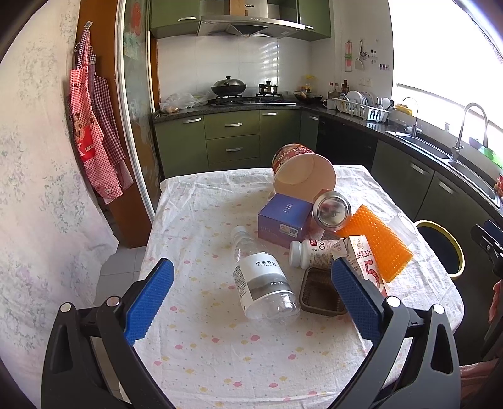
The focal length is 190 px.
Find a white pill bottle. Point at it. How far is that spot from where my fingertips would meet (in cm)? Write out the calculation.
Where the fingertips would meet: at (249, 258), depth ≈ 13.1 cm
White pill bottle: at (310, 253), depth ≈ 26.1 cm
Ahead = object depth - fingertip depth = 26.1 - 13.1 = 13.0 cm
Right of the fingertips ≈ 8.6 cm
Down from the fingertips ≈ 3.1 cm
Total distance = √(ahead² + right² + down²) = √(13.0² + 8.6² + 3.1²) = 15.9 cm
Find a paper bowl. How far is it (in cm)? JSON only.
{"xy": [302, 175], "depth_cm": 45.5}
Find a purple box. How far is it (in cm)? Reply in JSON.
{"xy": [283, 215], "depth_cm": 31.0}
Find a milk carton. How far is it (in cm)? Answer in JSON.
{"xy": [362, 261], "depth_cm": 20.9}
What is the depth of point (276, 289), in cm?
20.0
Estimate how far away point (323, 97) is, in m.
1.707
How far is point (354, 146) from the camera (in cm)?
107.0
